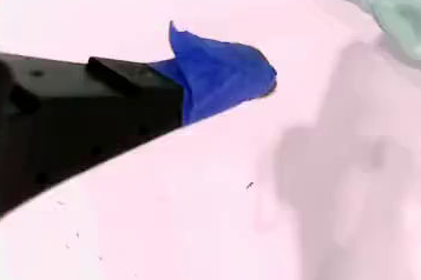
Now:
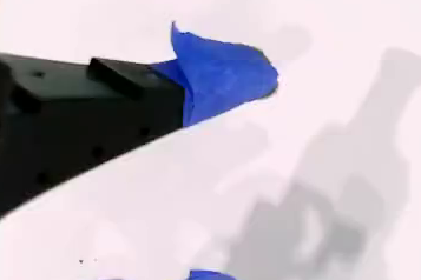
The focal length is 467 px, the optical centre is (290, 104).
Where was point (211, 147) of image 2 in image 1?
[338, 220]
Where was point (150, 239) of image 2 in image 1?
out of view
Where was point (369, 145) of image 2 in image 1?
out of view
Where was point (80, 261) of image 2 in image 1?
out of view
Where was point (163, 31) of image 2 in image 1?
hidden
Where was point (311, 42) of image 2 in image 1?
out of view
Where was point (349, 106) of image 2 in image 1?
out of view
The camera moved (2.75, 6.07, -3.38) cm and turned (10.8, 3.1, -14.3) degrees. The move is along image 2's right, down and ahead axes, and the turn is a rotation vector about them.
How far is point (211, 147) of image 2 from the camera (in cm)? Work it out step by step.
In image 1: (338, 220)
Lens distortion: small
Corrected for the turn = (338, 220) rotated by (-10.8, -3.1, 14.3) degrees = (272, 324)
Disparity in y = 324 − 147 = 177 px
Pixels from centre = 324 − 104 = 220 px
Depth = (focal length × move down − pixels from centre × move ahead) ÷ disparity = (467 × 6.07 − 220 × (-3.38)) ÷ 177 = (2834.69 − (-743.6)) ÷ 177 = 3578.29 ÷ 177 = 20.2 cm
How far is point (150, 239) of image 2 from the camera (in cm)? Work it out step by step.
In image 1: out of view, so can't triangulate
Depth ≈ 21.0 cm
